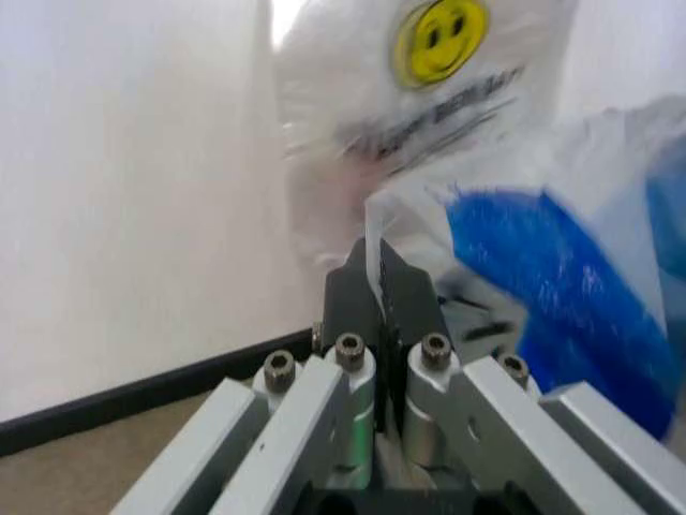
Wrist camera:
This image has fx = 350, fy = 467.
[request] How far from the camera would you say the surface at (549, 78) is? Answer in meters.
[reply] About 0.429 m.
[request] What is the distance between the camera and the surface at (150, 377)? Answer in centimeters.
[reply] About 49.9 cm.
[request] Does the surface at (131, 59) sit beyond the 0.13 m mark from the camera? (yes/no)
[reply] Yes.
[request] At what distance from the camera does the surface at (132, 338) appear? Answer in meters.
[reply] About 0.458 m.
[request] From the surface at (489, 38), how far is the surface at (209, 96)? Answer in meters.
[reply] About 0.304 m.
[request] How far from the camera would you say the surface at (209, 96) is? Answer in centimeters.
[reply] About 34.6 cm.
